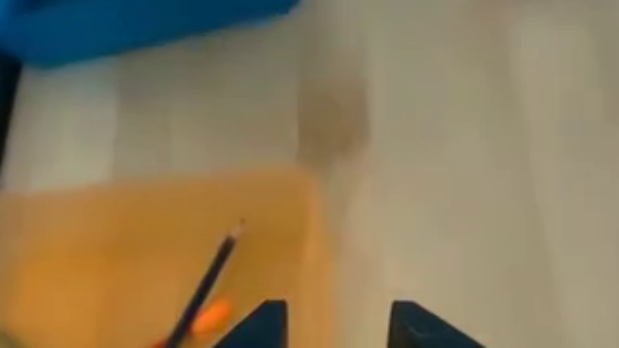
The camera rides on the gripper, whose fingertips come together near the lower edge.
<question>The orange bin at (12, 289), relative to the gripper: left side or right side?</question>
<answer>left</answer>
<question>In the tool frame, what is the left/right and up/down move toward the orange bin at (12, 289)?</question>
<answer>left 20.2 cm, down 13.3 cm</answer>
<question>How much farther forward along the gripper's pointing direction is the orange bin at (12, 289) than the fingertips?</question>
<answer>approx. 29.4 cm</answer>
